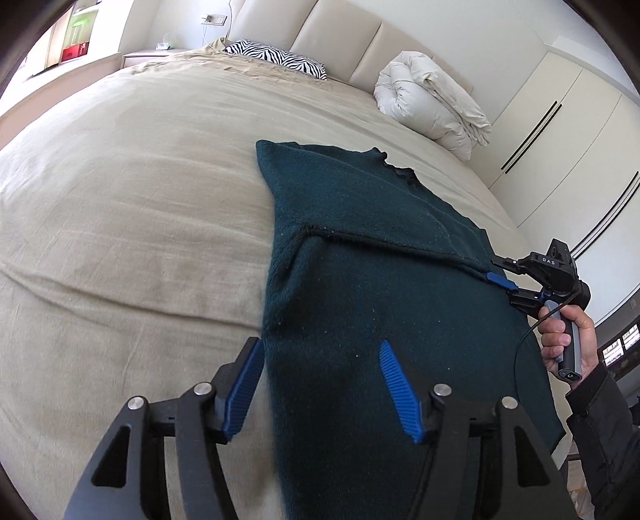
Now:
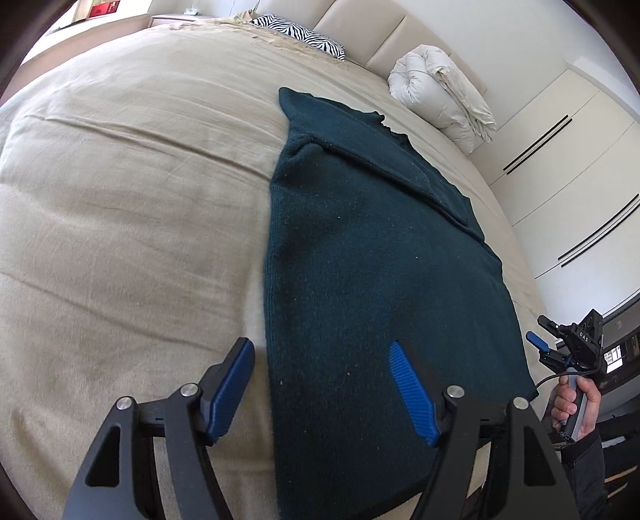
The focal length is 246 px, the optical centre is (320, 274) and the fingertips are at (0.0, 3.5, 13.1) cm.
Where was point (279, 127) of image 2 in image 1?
[261, 215]
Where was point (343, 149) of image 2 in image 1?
[349, 232]
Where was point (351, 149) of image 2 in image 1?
[359, 229]
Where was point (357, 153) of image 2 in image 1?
[368, 232]
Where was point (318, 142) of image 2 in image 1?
[316, 232]
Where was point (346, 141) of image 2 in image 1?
[350, 216]
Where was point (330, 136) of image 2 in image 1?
[330, 215]
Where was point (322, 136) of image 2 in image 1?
[319, 220]
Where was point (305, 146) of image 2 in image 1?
[300, 252]
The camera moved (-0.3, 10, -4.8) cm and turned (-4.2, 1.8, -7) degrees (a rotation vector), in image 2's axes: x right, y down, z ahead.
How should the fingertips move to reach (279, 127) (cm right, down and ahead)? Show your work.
Same point in image 1: (261, 215)
Lens distortion: too large to triangulate
Depth by eye ≈ 24.2 cm
Right of the camera ≈ -4.7 cm
Down from the camera ≈ -16.9 cm
Offset = (right, down, depth) − fingertips = (-4.7, -16.9, 24.2) − (0.0, 3.5, 13.1) = (-4.7, -20.4, 11.1) cm
Would the fingertips close on that exact spot? no
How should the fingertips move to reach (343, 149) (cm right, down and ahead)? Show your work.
Same point in image 1: (349, 232)
Lens distortion: too large to triangulate
Depth by eye ≈ 26.5 cm
Right of the camera ≈ 2.7 cm
Down from the camera ≈ -15.0 cm
Offset = (right, down, depth) − fingertips = (2.7, -15.0, 26.5) − (0.0, 3.5, 13.1) = (2.7, -18.5, 13.4) cm
Would the fingertips close on that exact spot? no
